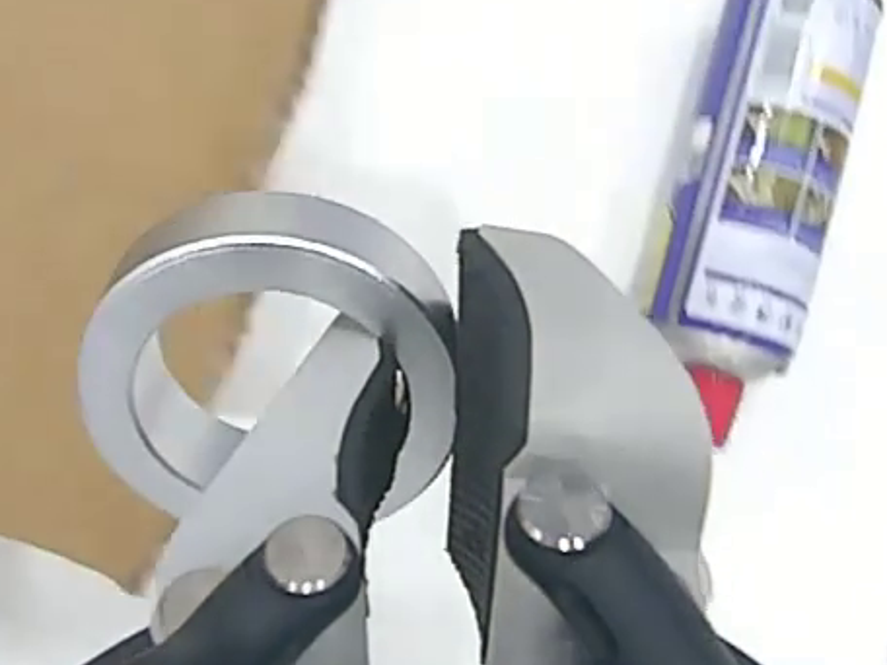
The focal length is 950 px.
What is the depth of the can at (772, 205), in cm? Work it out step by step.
Real span ≈ 6.6 cm
Edge pixels: (669, 179), (831, 220)
Span in the image = √((831 - 669)² + (220 - 179)²) = 167 px
Depth = focal length × real span / span in the image = 950 × 6.6 / 167 = 37.5 cm
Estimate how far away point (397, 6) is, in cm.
43.1
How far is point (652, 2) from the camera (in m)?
0.438
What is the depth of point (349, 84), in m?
0.425
